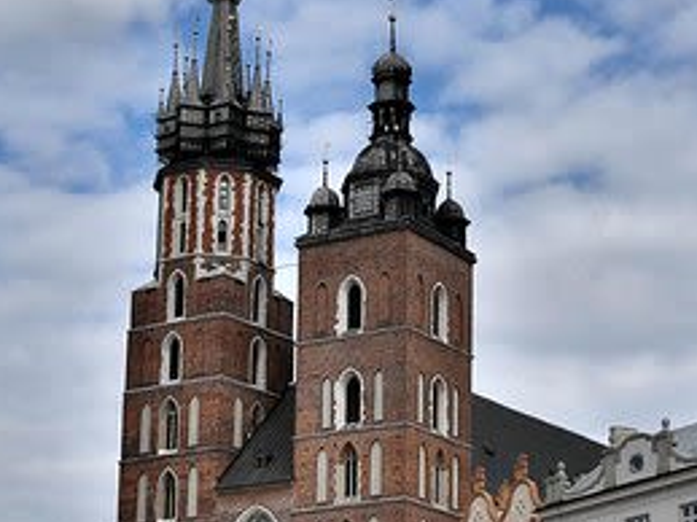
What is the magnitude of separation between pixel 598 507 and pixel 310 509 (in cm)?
2280

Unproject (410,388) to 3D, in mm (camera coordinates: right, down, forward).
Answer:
(2603, 5376, 78253)

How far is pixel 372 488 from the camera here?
7773cm

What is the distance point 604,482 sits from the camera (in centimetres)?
5911

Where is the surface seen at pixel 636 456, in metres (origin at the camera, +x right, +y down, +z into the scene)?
(9.01, 6.11, 57.83)

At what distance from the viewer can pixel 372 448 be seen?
257 ft

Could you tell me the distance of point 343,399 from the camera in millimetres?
80004

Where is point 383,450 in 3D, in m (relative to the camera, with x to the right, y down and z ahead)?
(1.46, 7.92, 77.75)

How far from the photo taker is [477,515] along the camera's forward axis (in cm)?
6707

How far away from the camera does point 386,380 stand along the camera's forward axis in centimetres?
7877

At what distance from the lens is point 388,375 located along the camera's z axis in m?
78.8

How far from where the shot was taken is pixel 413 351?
3119 inches

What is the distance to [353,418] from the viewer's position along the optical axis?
261 ft
